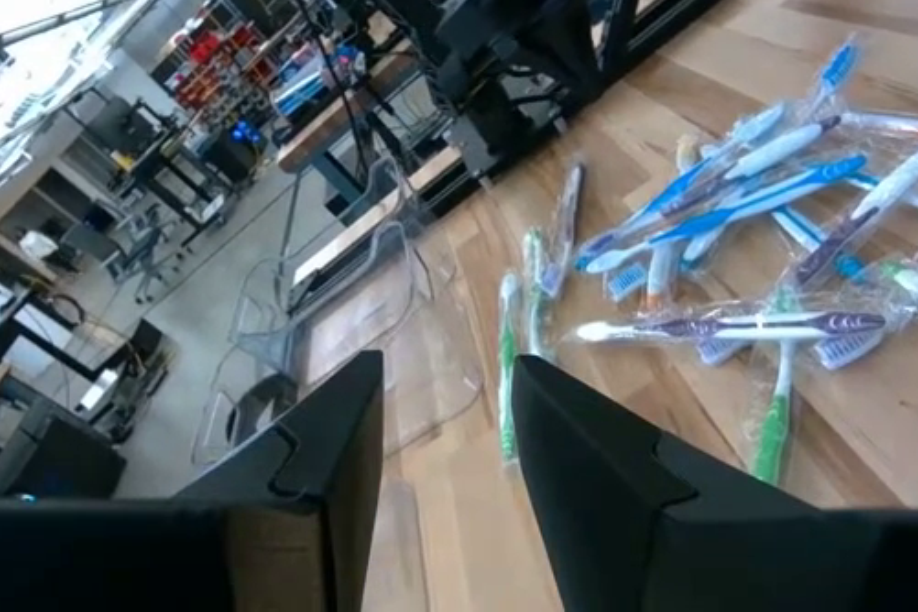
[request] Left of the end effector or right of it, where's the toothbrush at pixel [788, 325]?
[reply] Right
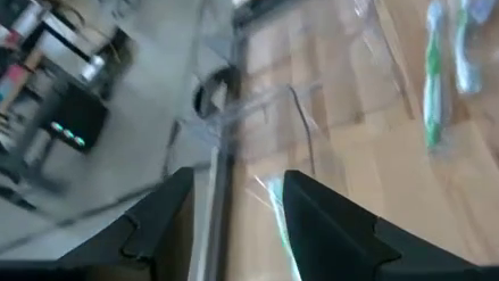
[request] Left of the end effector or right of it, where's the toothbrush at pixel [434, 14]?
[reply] Right
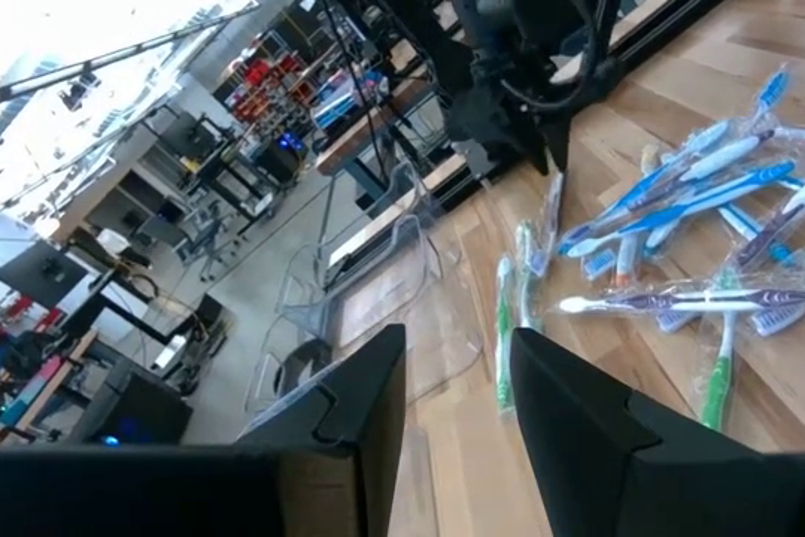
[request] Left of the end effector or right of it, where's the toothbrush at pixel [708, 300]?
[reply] Right
